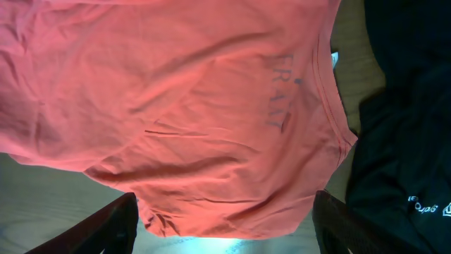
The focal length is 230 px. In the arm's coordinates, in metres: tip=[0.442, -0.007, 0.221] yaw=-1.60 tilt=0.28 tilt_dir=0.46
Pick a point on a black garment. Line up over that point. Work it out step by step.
Black garment: at (398, 195)
Going straight down, the gripper lands at: (246, 121)
Gap right in the picture ≈ 0.196 m
Gap up in the picture ≈ -0.086 m
Picture right, in the arm's axes = (cos(yaw), sin(yaw)) = (cos(-1.60), sin(-1.60)) = (-0.029, -1.000)
Picture up, in the arm's axes = (-sin(yaw), cos(yaw)) = (1.000, -0.029)
Move = gap right · picture right + gap up · picture up = 0.196 · (-0.029, -1.000) + (-0.086) · (1.000, -0.029) = (-0.092, -0.194) m
Goal = tip + move = (0.442, -0.007) + (-0.092, -0.194) = (0.350, -0.201) m
Length of the move = √((-0.092)² + (-0.194)²) = 0.215 m
Already lined up (within 0.02 m)? 0.215 ≥ 0.02, so no
